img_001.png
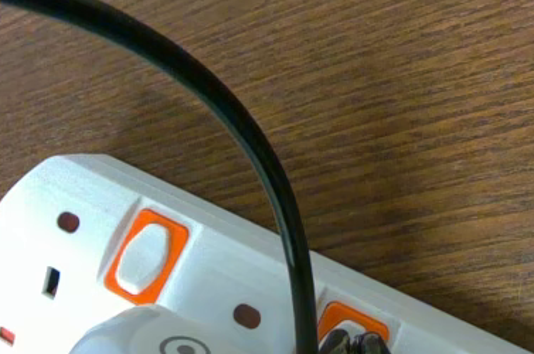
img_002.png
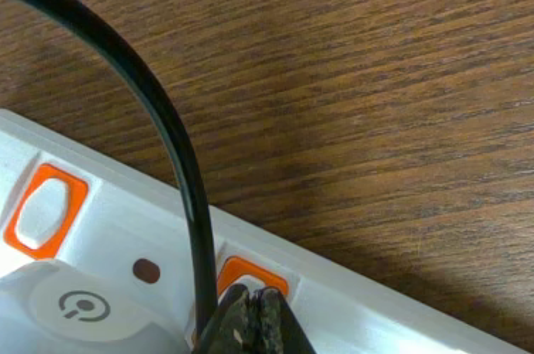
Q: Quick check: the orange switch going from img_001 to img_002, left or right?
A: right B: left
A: B
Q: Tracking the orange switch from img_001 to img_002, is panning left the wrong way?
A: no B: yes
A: A
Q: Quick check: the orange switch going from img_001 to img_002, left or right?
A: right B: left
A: B
